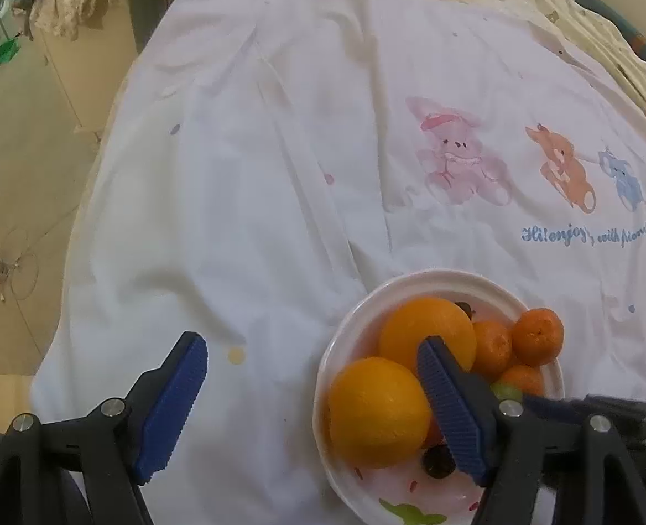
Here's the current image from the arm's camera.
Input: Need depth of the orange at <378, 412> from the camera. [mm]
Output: 146 mm
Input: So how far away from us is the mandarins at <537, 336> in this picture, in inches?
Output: 7.9 in
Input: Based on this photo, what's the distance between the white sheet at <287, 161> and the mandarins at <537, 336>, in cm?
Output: 23.7 cm
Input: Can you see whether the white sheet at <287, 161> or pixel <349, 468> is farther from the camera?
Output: The white sheet at <287, 161>
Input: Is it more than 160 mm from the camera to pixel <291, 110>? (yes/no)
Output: Yes
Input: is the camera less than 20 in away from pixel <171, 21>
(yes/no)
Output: Yes
